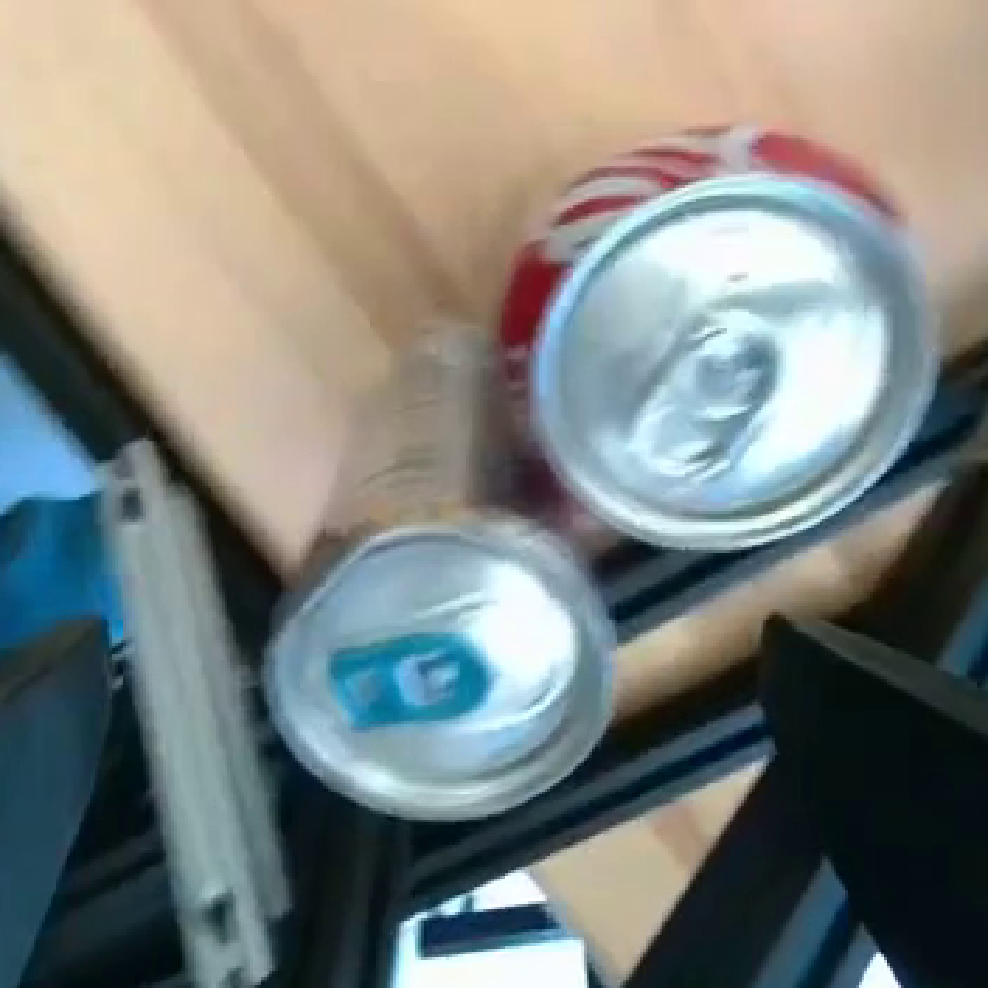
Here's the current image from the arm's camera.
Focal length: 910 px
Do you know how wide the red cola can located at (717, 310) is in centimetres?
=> Around 5.7 cm
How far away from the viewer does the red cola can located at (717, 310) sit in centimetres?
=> Around 12.7 cm
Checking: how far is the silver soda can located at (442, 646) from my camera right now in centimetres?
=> Around 13.8 cm
